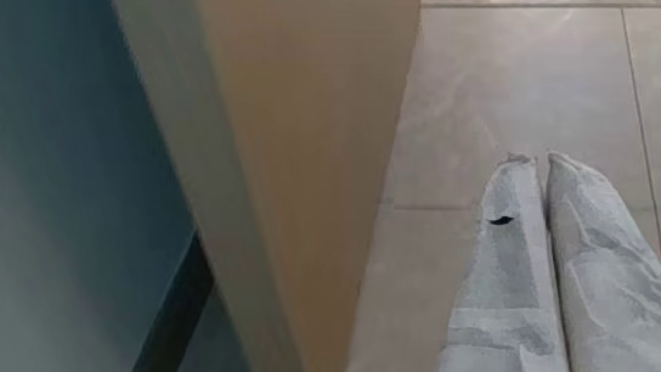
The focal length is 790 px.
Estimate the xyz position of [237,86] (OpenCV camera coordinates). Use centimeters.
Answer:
(-6.3, -7.0, 59.3)

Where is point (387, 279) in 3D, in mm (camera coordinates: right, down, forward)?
(75, 121, 1031)

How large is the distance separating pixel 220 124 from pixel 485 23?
104.0cm

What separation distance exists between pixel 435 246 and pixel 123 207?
405 mm

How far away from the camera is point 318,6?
0.817 metres

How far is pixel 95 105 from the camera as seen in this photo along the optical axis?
83.2cm

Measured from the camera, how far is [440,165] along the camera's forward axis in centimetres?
120.0

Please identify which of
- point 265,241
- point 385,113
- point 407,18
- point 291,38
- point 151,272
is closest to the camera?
point 265,241

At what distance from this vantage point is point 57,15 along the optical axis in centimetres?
77.5

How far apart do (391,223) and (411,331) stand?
20.2 cm

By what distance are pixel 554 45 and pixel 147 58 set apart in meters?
1.034

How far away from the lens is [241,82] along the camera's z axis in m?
0.598

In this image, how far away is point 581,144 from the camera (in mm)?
1188

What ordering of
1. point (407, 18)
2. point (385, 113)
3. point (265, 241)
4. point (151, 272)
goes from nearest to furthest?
point (265, 241), point (151, 272), point (385, 113), point (407, 18)

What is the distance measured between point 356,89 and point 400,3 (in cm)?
40.9

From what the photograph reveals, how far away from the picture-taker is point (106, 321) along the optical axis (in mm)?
843

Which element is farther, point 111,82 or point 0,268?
point 111,82

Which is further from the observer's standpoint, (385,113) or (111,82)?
(385,113)

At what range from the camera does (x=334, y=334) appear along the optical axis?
2.888 feet

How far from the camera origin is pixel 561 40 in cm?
143.7

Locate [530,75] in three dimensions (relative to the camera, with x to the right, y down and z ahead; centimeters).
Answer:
(35.0, -19.3, 136.1)

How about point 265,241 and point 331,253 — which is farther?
point 331,253

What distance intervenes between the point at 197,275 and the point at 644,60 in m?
0.859
